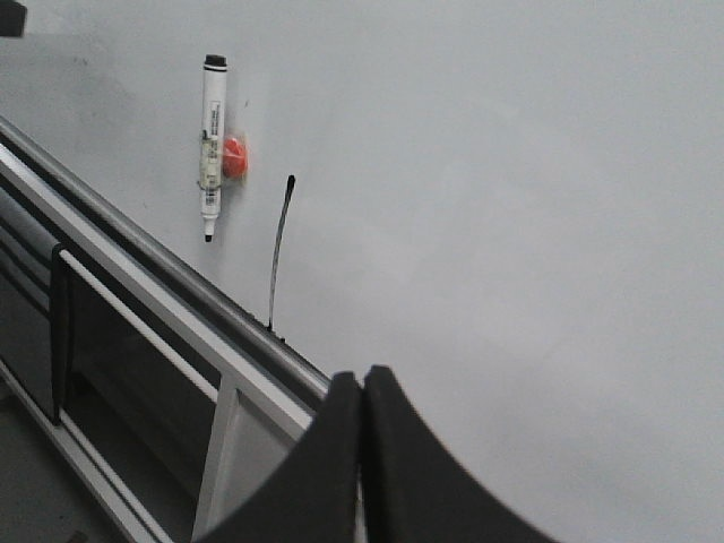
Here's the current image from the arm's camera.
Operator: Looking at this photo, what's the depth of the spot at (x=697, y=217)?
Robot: About 23.5 centimetres
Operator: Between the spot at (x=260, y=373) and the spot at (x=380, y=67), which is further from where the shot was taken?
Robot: The spot at (x=260, y=373)
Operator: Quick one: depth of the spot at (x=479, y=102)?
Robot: About 28.3 centimetres
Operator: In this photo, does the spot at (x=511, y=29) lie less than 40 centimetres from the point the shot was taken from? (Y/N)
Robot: Y
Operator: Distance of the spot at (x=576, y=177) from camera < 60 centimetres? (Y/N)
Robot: Y
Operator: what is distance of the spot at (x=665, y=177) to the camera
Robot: About 23.9 centimetres
